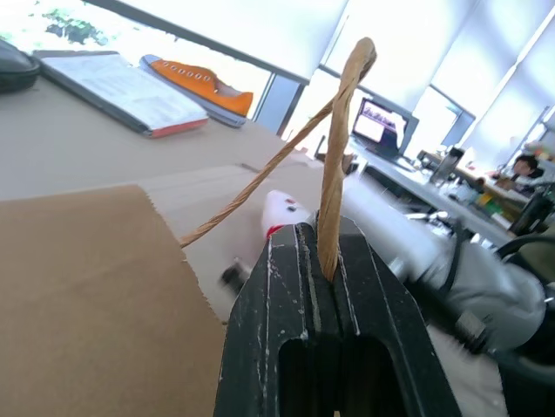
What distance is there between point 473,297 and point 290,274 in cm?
20.8

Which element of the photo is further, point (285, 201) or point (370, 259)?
point (285, 201)

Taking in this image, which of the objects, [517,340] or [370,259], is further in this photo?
[517,340]

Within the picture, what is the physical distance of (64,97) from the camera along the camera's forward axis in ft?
1.512

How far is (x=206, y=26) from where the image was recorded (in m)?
0.986

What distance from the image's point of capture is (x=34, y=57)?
474 mm

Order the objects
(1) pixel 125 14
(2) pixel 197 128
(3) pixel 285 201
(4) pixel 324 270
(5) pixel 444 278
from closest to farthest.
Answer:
(4) pixel 324 270 → (5) pixel 444 278 → (3) pixel 285 201 → (2) pixel 197 128 → (1) pixel 125 14

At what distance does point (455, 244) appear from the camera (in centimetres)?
22.9

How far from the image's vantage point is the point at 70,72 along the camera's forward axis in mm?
484

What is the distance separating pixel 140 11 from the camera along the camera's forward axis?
0.821m

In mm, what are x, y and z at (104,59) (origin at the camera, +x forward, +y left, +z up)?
(561, 283, 243)

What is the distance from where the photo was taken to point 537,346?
9.92 inches

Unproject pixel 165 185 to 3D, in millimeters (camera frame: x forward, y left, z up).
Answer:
(375, 121, 25)

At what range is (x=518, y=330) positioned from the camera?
23.7cm

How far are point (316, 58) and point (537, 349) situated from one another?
1.444 m

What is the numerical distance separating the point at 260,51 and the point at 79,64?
802 millimetres

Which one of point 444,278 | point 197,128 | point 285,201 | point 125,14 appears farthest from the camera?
point 125,14

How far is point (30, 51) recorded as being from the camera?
48.7cm

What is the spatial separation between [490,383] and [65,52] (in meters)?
0.687

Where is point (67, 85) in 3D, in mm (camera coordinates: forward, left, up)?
(476, 292, 171)

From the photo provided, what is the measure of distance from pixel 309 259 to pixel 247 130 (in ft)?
2.233

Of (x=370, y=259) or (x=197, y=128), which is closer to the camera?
(x=370, y=259)

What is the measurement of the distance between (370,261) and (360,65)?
3.9cm
